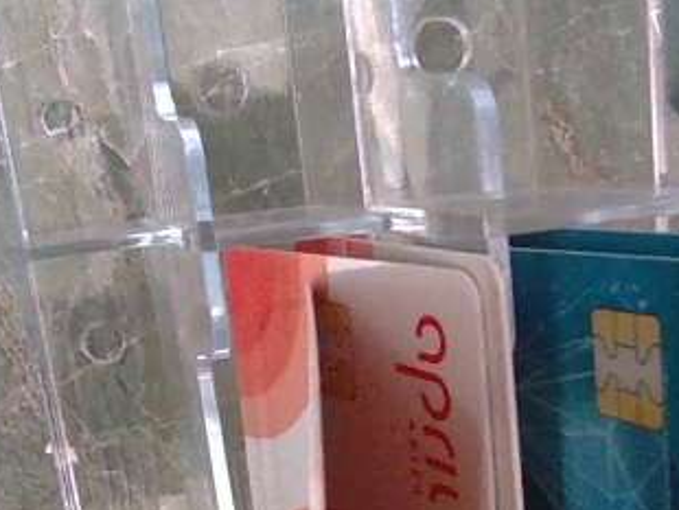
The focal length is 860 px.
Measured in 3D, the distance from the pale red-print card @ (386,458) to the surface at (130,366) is 6.8 cm.
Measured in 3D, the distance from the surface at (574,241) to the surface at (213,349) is 7.9 cm.
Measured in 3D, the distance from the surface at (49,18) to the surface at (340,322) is 7.6 cm.
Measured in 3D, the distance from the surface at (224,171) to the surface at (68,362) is 4.1 cm.
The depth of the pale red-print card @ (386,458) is 9.0 cm.
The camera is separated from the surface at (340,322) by 9.4 cm.
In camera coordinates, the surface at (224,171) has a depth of 14.3 cm.
